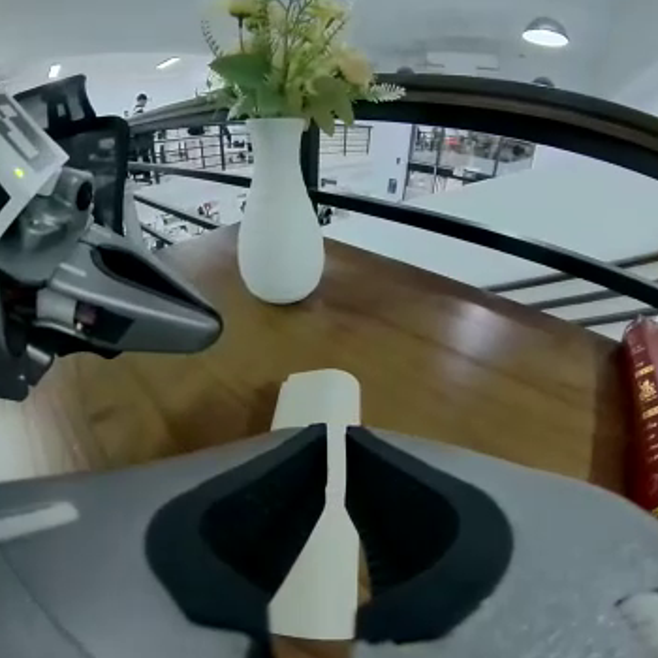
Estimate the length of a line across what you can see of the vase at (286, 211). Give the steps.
True span ≈ 7.7 cm
Endpoints: (243, 211), (314, 211)
Apparent span = 314 − 243 = 71 px
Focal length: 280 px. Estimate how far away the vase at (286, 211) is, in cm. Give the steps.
Depth = focal length × true span ÷ apparent span = 280 × 7.7 ÷ 71 = 30.4 cm
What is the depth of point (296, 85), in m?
0.215
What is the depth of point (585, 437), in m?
0.181
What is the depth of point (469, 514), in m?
0.049
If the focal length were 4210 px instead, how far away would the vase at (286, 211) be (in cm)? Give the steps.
Depth = focal length × true span ÷ apparent span = 4210 × 7.7 ÷ 71 = 456.6 cm
